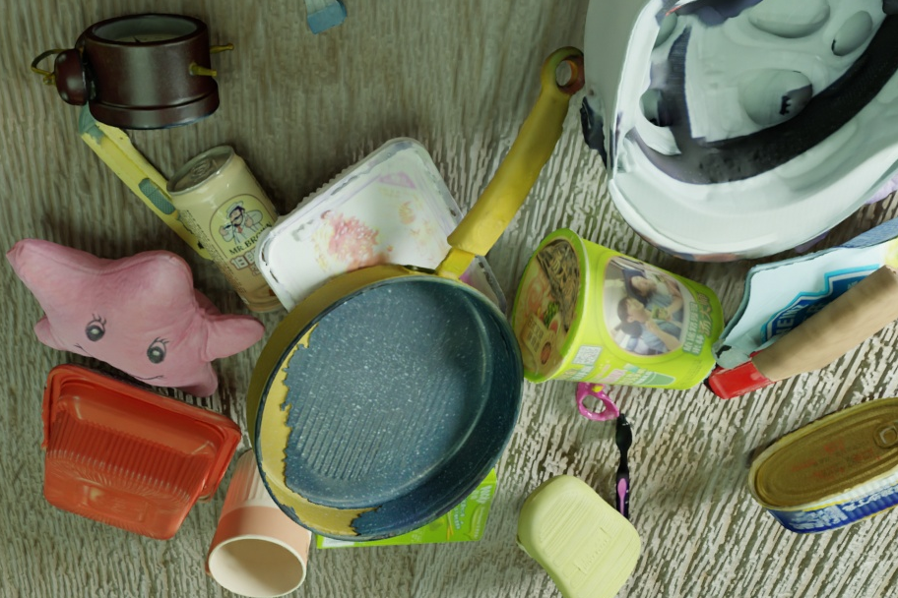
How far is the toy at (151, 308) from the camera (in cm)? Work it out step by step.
Edge pixels: (6, 254), (253, 345)
Actual span ≈ 19.9 cm
Span in the image = √((253 - 6)² + (345 - 254)²) = 263 px
Focal length ≈ 900 px
Distance = focal length × actual span / span in the image = 900 × 19.9 / 263 = 68.1 cm
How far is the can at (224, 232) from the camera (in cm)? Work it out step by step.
Edge pixels: (186, 163), (280, 306)
Actual span ≈ 12.3 cm
Span in the image = √((280 - 186)² + (306 - 163)²) = 171 px
Distance = focal length × actual span / span in the image = 900 × 12.3 / 171 = 64.7 cm
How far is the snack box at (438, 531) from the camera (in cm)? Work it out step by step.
Edge pixels: (316, 546), (497, 476)
Actual span ≈ 17.5 cm
Span in the image = √((497 - 316)² + (546 - 476)²) = 194 px
Distance = focal length × actual span / span in the image = 900 × 17.5 / 194 = 81.2 cm
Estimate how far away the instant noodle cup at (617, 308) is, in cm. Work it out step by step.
Edge pixels: (510, 315), (723, 313)
Actual span ≈ 15.3 cm
Span in the image = √((723 - 510)² + (315 - 313)²) = 213 px
Distance = focal length × actual span / span in the image = 900 × 15.3 / 213 = 64.6 cm
